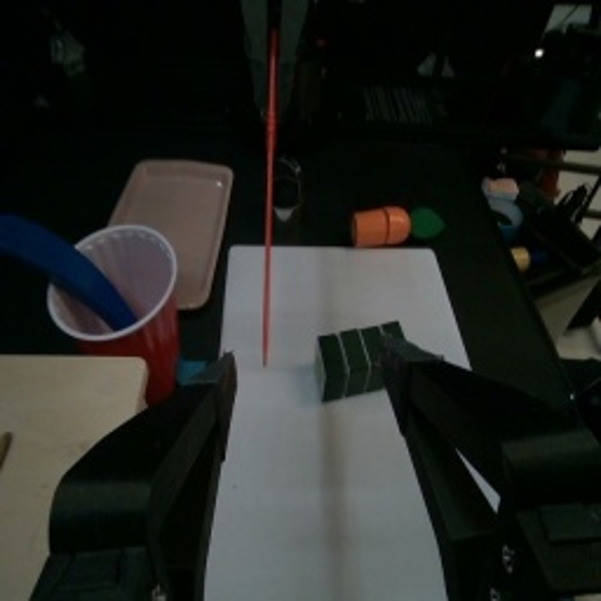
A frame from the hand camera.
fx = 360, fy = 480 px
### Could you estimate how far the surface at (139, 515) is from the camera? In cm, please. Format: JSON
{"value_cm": 5.7}

